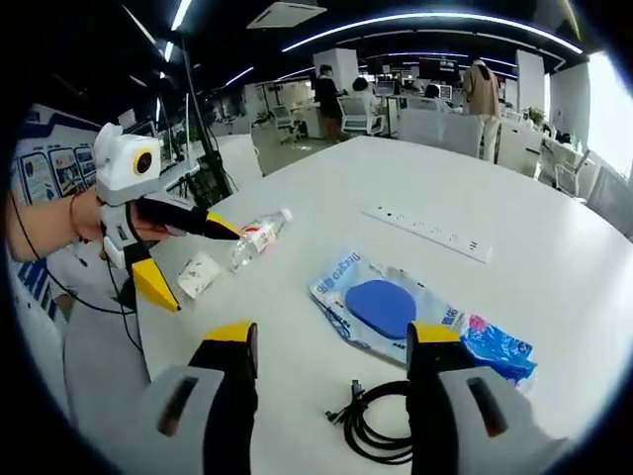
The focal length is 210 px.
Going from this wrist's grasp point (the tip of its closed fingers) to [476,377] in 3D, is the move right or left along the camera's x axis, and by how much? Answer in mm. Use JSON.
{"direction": "right", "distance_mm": 35}

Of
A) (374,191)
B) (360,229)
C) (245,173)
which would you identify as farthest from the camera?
(245,173)

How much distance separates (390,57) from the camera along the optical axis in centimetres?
242.9

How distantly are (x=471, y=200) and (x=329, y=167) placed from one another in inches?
19.12

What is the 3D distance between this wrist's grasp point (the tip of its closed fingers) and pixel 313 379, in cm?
15.8

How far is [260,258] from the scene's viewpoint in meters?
0.403

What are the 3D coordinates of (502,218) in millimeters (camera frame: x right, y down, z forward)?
(433, -31, 381)

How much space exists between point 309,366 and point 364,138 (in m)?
1.064

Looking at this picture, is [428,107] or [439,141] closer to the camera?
[439,141]

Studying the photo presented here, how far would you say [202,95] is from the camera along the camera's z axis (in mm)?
3526

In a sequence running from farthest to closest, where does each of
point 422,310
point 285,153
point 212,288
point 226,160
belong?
1. point 285,153
2. point 226,160
3. point 212,288
4. point 422,310

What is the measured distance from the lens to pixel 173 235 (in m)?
0.210

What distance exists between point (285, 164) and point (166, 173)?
2.657m

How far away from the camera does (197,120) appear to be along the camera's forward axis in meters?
0.569

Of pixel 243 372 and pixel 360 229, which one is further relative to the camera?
pixel 360 229

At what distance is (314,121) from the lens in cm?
391.1

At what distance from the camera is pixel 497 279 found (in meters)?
0.267

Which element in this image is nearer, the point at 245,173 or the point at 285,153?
the point at 245,173

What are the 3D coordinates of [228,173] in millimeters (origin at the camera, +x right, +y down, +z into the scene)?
(-972, -561, 1825)

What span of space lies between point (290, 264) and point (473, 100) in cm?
256.9

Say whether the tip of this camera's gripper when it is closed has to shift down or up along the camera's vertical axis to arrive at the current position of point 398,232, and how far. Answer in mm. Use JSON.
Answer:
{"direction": "up", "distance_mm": 53}

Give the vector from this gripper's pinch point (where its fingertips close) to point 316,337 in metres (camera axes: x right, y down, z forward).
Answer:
(-0.027, 0.092, 0.132)

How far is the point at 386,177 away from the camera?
60.8 centimetres

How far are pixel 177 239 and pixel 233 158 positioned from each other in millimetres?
1565

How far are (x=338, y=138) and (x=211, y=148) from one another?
336.0 centimetres

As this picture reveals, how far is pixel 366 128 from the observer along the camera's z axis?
259.0 centimetres

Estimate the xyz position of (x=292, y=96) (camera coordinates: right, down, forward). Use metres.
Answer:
(-0.918, -3.435, 4.473)
